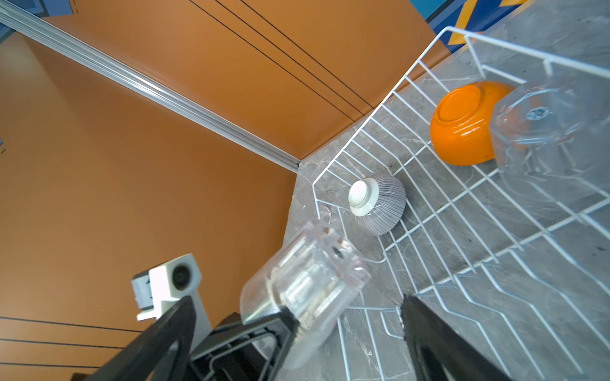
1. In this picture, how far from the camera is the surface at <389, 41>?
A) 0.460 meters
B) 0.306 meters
A)
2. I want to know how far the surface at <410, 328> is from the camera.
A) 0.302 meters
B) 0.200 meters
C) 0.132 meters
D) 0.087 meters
D)
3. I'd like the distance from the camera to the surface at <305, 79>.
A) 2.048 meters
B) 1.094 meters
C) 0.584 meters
C)
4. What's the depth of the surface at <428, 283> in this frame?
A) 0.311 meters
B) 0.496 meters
A)
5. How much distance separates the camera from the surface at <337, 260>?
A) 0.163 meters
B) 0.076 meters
A)
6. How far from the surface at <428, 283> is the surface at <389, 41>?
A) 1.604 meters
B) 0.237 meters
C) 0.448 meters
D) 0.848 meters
C)
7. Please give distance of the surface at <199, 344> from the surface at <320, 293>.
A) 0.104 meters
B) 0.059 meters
A)
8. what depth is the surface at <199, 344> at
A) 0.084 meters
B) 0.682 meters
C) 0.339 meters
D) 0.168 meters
D)
